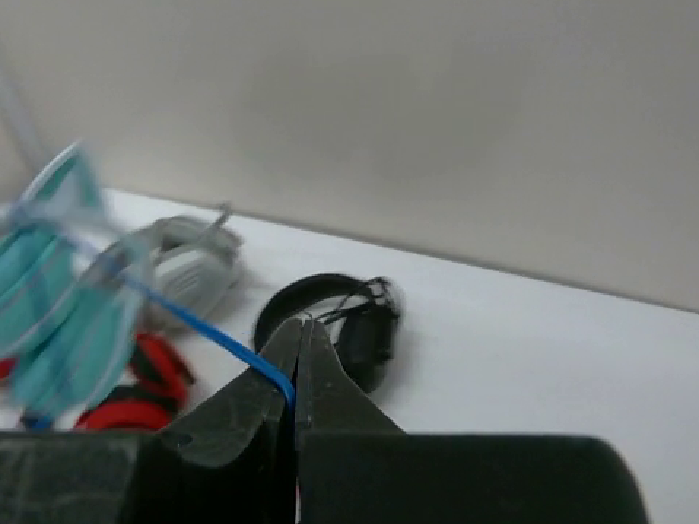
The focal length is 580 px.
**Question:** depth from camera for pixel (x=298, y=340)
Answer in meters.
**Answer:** It's roughly 0.124 m from the lens.

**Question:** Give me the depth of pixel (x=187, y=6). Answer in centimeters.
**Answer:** Around 66.7 cm.

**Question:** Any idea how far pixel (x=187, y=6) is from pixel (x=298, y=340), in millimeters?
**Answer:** It comes to 656 mm.

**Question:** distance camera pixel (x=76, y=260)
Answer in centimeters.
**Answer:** Close to 34.1 cm.

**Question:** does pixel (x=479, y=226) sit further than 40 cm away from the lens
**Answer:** Yes

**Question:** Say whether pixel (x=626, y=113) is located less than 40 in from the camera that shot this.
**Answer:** Yes

